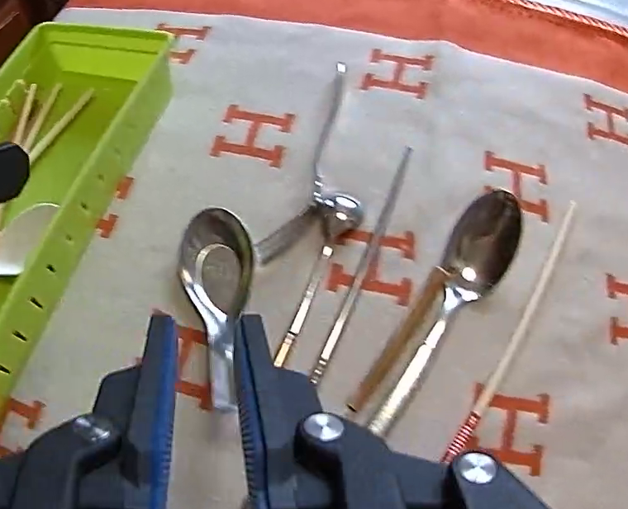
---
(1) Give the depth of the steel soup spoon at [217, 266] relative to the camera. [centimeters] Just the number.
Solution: 27.2
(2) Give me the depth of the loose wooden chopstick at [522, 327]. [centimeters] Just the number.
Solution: 26.3
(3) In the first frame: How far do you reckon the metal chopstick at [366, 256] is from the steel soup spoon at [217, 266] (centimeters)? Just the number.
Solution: 8.1
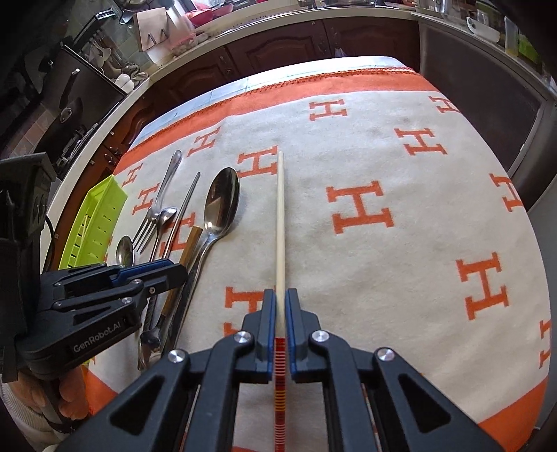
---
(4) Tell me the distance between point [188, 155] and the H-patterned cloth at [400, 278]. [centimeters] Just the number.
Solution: 29.1
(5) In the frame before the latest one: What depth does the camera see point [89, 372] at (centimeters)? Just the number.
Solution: 24.4
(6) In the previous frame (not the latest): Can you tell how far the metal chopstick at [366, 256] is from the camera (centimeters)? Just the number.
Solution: 27.8
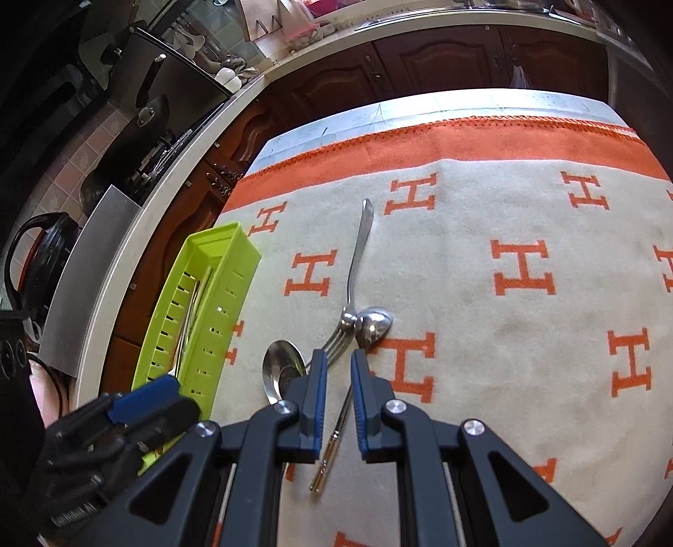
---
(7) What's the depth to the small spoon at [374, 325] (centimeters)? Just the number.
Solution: 17.3
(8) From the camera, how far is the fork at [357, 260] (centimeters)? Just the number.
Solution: 20.7
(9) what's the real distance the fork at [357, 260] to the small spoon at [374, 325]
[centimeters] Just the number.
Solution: 5.9
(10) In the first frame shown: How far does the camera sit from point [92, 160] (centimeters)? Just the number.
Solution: 25.0
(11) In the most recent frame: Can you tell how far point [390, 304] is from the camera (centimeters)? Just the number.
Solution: 17.9
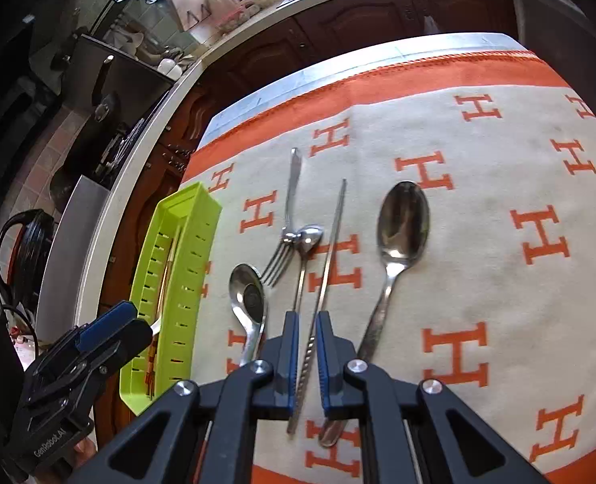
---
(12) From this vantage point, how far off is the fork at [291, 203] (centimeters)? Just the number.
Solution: 24.5
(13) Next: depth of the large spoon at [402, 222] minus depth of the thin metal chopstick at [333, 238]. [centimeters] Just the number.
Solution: -4.5
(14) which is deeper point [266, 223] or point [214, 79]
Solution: point [214, 79]
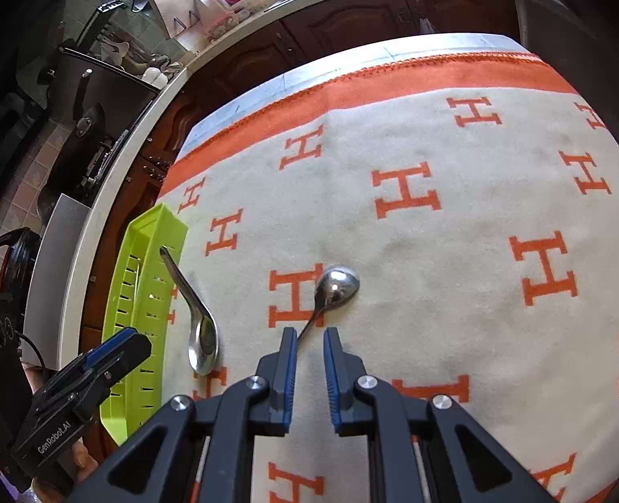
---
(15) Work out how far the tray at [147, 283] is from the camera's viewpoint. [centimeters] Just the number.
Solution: 21.4
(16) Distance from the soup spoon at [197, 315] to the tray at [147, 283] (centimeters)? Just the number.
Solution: 7.6
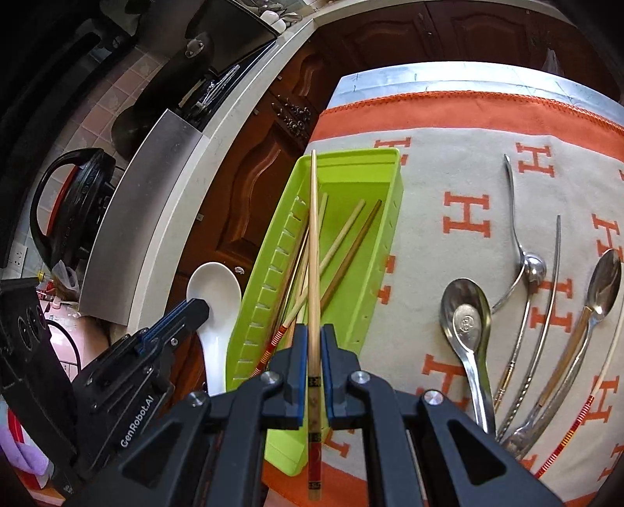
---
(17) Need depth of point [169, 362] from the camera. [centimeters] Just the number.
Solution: 11.3
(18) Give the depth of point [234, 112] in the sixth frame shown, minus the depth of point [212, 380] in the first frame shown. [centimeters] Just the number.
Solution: 8.4
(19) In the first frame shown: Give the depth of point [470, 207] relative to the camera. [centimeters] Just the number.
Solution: 27.2
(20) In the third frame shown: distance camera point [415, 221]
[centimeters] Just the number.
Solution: 20.2
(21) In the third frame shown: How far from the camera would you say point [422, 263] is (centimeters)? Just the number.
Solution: 18.2
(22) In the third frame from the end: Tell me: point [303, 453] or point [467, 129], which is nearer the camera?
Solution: point [303, 453]
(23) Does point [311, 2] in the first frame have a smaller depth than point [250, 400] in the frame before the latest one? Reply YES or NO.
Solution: NO
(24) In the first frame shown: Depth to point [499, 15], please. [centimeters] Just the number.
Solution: 38.1
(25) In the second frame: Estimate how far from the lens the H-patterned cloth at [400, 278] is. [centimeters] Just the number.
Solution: 12.3
